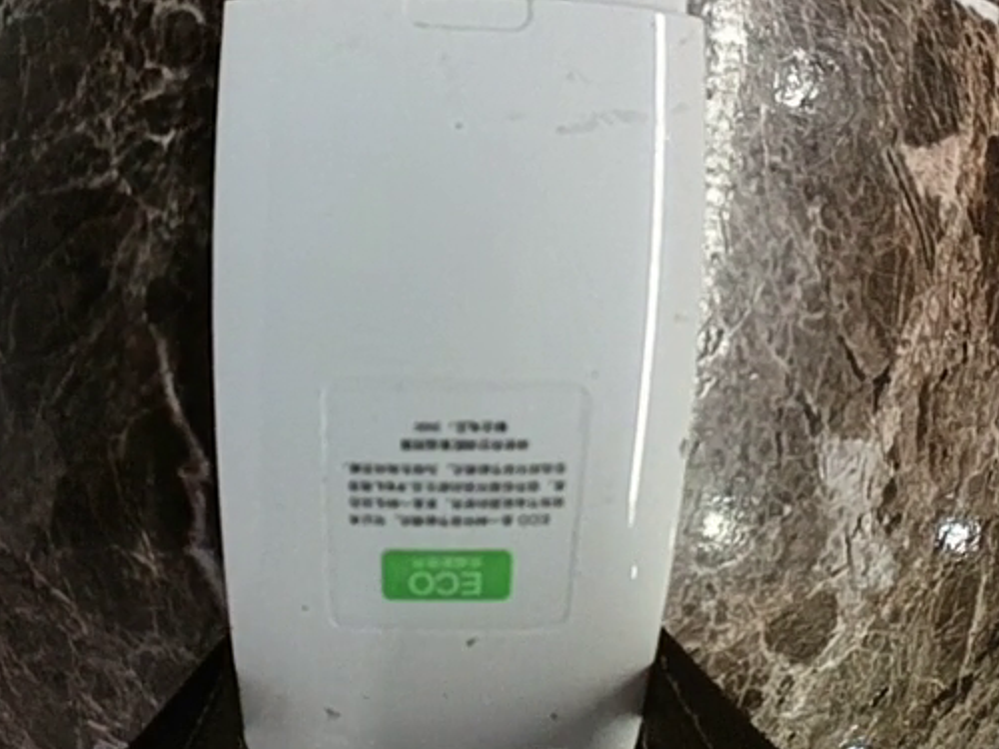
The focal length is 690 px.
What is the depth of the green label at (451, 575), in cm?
8.1
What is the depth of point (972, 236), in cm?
9.3
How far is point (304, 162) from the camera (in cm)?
7.0
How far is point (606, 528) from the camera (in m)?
0.074
